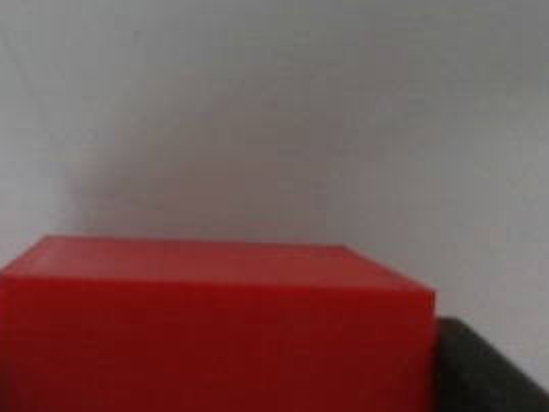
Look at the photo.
What's the depth to the surface at column 239, row 323? Reply in plain English.
Answer: 10.4 cm, roughly.
please estimate depth for the surface at column 117, row 90
Reply in plain English.
Answer: Its depth is about 15.3 cm.
Find the depth of the surface at column 329, row 96. Reply in plain English.
Answer: Approximately 16.1 cm.
camera to the surface at column 160, row 304 distance pls
Reply in plain English.
Answer: 10.2 cm, roughly.
Give the depth of the surface at column 490, row 151 relative to the camera. Reply in plain English.
Answer: About 16.6 cm.
